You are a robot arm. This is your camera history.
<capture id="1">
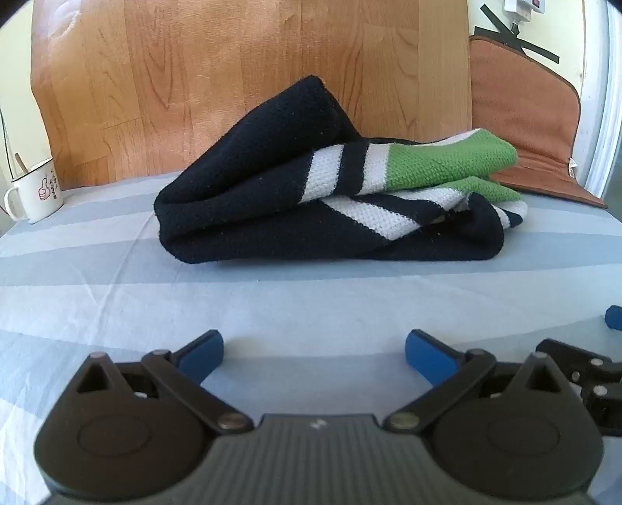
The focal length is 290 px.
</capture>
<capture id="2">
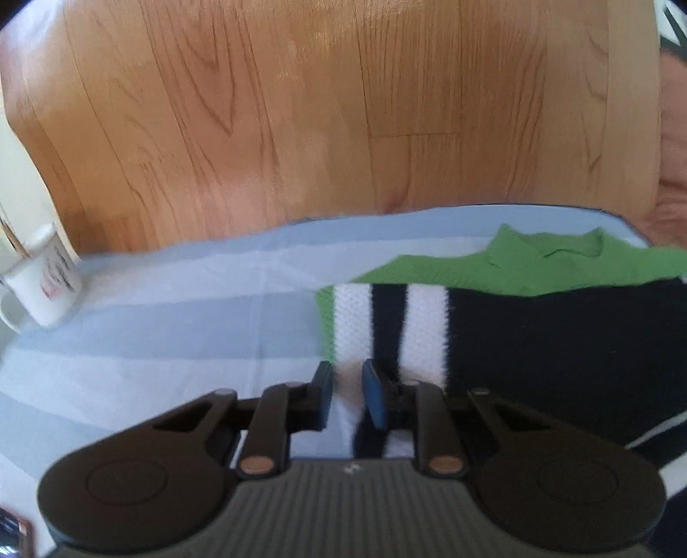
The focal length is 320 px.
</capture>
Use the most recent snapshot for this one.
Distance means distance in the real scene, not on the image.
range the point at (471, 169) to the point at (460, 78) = 9.9 centimeters
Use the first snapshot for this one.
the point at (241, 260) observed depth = 22.7 centimeters
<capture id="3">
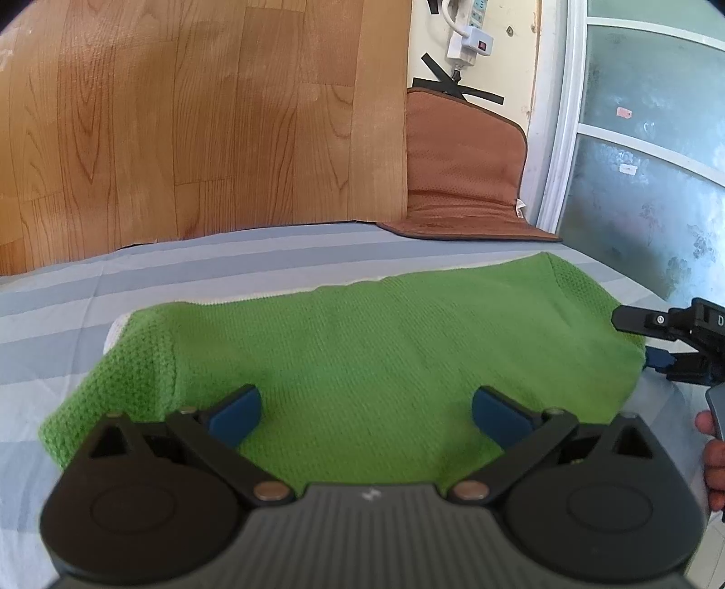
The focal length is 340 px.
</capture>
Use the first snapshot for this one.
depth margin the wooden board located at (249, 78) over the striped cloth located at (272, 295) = 16.0 centimeters
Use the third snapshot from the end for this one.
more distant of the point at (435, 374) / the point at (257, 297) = The point at (257, 297)
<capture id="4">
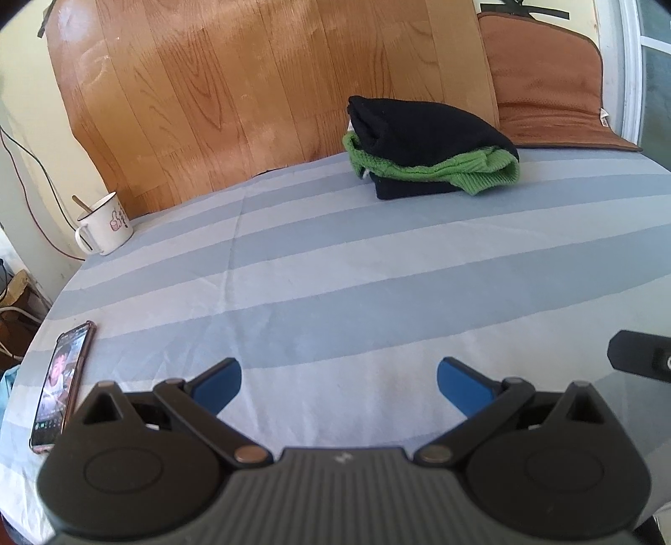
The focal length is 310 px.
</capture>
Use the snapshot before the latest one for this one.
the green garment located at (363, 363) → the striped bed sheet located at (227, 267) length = 24.2 centimeters
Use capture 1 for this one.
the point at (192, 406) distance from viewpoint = 6.3 centimeters
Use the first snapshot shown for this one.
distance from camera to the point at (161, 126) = 37.5 centimeters
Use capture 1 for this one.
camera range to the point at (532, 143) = 42.6 centimeters
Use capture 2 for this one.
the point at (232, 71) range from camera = 23.5 centimeters
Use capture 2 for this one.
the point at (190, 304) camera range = 24.8 centimeters
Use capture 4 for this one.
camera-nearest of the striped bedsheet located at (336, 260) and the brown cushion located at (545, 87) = The striped bedsheet
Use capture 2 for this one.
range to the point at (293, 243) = 29.7 centimeters
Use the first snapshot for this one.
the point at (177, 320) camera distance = 17.8 centimeters
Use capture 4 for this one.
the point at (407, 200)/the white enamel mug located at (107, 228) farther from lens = The white enamel mug located at (107, 228)
